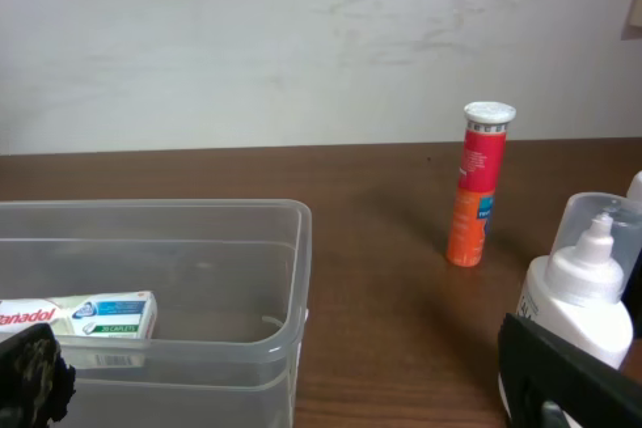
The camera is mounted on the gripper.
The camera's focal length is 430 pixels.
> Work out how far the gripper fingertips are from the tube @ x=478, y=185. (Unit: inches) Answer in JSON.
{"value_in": 11.6}
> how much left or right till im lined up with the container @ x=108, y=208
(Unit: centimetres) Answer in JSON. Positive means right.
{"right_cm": -11.5}
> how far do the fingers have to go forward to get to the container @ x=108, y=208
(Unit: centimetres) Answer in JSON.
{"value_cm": 20.9}
